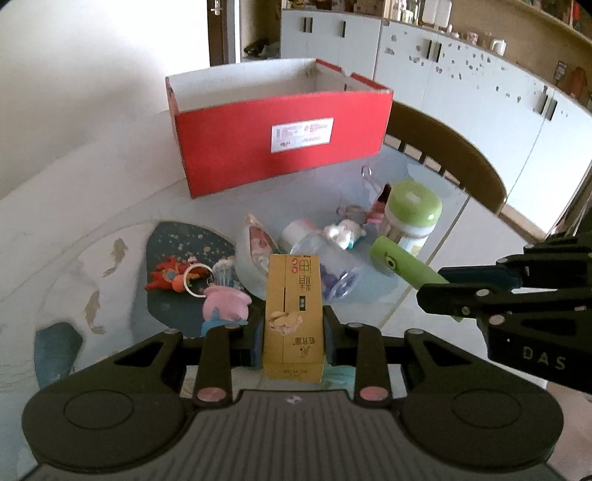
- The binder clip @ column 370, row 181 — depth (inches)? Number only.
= 13.5
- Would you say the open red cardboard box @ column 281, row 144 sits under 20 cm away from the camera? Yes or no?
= No
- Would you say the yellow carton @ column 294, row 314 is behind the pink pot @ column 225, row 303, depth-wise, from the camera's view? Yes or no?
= No
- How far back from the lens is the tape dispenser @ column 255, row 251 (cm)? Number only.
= 19.5
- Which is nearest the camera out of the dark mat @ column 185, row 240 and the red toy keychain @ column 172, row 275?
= red toy keychain
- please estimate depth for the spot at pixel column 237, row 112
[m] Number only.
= 0.248
